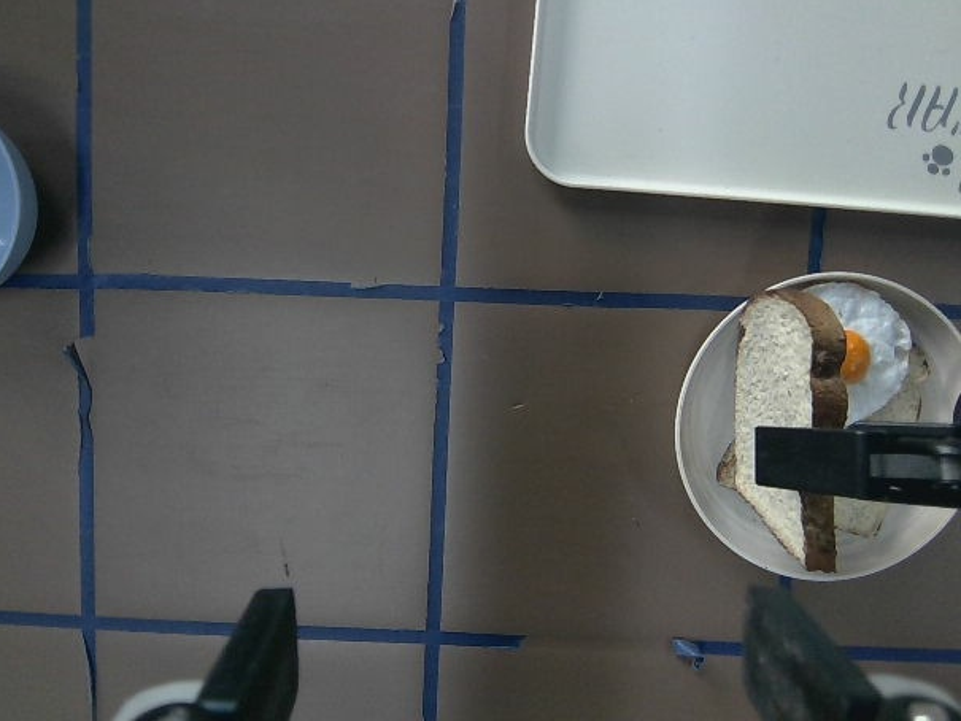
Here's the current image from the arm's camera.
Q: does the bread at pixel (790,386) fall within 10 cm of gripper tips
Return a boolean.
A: false
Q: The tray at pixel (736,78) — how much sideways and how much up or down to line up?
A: right: 16.4 cm; up: 19.0 cm
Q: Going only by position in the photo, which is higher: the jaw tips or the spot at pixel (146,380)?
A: the spot at pixel (146,380)
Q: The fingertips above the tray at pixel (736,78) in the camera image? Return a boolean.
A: false
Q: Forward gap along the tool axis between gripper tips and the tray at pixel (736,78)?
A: about 33.7 cm
